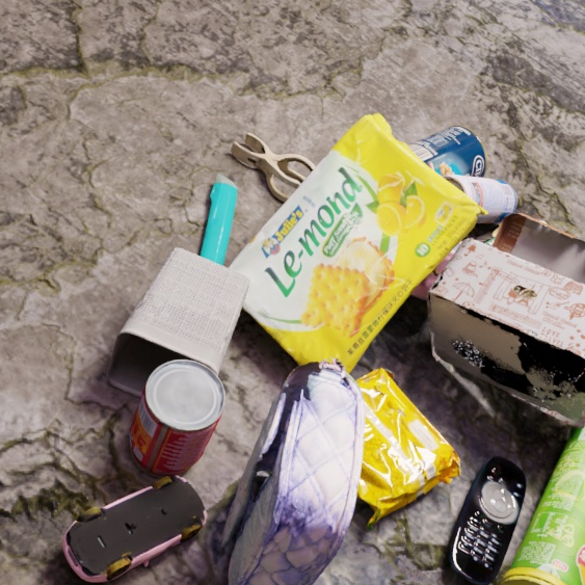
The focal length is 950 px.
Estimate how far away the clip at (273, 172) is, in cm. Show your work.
Opposite edges: (244, 136), (300, 184)
Real size ≈ 8.3 cm
Size in the image = √((300 - 244)² + (184 - 136)²) = 74 px
Distance = focal length × real size / size in the image = 950 × 8.3 / 74 = 106.6 cm
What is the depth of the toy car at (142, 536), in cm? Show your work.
Opposite edges: (66, 560), (200, 497)
Real size ≈ 11.7 cm
Size in the image = √((200 - 66)² + (560 - 497)²) = 148 px
Distance = focal length × real size / size in the image = 950 × 11.7 / 148 = 75.1 cm
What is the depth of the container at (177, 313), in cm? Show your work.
Opposite edges: (198, 254), (136, 395)
Real size ≈ 13.8 cm
Size in the image = √((198 - 136)² + (395 - 254)²) = 154 px
Distance = focal length × real size / size in the image = 950 × 13.8 / 154 = 85.1 cm
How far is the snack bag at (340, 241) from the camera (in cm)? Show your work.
Opposite edges: (427, 164), (273, 338)
Real size ≈ 22.5 cm
Size in the image = √((427 - 273)² + (338 - 164)²) = 232 px
Distance = focal length × real size / size in the image = 950 × 22.5 / 232 = 92.1 cm
